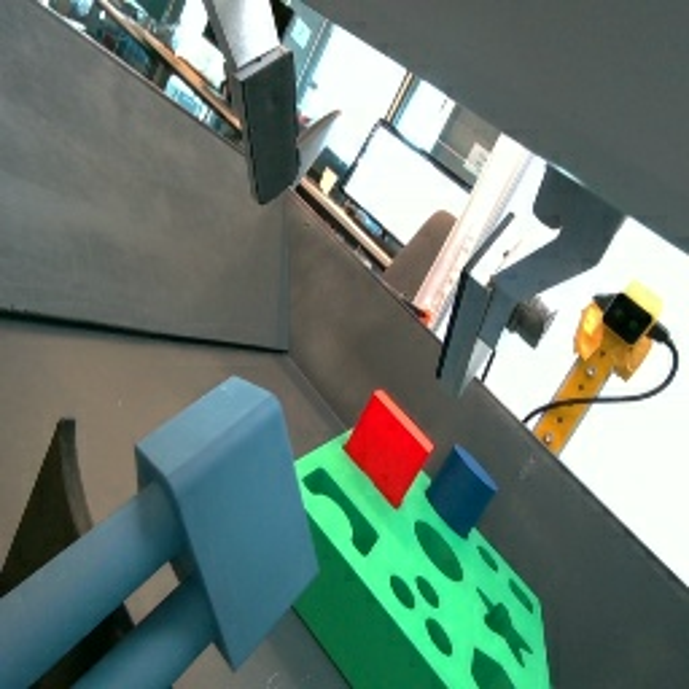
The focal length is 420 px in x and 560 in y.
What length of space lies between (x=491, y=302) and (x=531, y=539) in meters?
0.453

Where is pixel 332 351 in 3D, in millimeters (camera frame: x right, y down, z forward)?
(-6, 7, 601)

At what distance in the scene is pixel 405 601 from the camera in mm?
300

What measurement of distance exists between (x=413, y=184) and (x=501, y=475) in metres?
1.727

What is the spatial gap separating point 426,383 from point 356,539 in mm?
254

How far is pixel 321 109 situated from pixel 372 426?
205.04 inches

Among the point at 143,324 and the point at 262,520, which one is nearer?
the point at 262,520

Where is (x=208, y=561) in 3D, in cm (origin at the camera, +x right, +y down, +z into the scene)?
(-4.0, 5.1, 13.0)

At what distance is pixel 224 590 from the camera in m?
0.135

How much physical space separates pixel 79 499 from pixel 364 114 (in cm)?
516.2

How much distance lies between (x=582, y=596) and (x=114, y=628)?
1.572 ft

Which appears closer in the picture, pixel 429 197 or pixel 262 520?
pixel 262 520

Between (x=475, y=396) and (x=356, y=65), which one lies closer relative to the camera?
(x=475, y=396)

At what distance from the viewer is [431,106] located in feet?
15.558

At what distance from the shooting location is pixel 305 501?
0.963 feet

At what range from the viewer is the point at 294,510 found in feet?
0.499

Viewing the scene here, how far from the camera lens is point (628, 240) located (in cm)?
91.8

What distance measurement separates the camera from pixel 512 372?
1.139 m

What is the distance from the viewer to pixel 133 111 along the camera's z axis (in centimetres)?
42.5

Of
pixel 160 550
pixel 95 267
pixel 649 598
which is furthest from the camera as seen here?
pixel 649 598

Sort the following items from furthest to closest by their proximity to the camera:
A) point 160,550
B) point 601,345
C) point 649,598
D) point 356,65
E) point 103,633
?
1. point 356,65
2. point 601,345
3. point 649,598
4. point 103,633
5. point 160,550

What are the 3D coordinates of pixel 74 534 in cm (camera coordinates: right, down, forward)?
(-10.2, 5.6, 16.2)

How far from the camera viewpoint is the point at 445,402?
540 millimetres
